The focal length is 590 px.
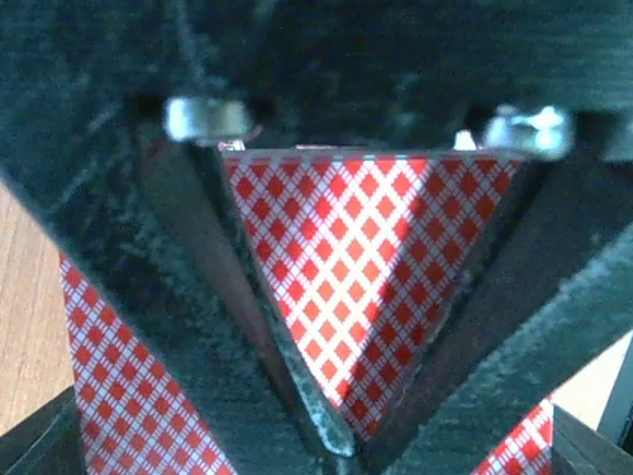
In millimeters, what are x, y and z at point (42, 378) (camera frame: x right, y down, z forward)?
(-142, 73, 304)

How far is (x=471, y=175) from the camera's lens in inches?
2.75

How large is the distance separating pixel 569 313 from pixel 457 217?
0.026m

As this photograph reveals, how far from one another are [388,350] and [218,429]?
0.025 metres

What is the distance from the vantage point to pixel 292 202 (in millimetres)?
73

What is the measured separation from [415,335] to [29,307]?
280 mm

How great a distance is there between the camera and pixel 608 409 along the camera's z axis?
26.4 cm

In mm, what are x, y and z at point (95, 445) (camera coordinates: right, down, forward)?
(-31, 29, 81)

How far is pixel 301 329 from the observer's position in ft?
0.249

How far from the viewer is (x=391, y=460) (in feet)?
0.208

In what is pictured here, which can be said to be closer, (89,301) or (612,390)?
(89,301)

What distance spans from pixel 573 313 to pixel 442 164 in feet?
0.092

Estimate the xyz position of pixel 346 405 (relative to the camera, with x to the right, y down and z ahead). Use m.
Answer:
(0.004, 0.021, 0.077)

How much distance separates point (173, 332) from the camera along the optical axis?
0.163ft

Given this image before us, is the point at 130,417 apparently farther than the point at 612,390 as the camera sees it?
No

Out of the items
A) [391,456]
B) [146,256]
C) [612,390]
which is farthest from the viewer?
[612,390]

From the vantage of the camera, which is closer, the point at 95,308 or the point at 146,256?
the point at 146,256

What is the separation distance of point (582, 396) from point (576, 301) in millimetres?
237

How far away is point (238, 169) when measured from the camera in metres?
0.074

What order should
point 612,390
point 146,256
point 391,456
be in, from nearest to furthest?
1. point 146,256
2. point 391,456
3. point 612,390

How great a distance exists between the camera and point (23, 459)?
0.068 m

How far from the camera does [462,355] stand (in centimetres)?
5.6
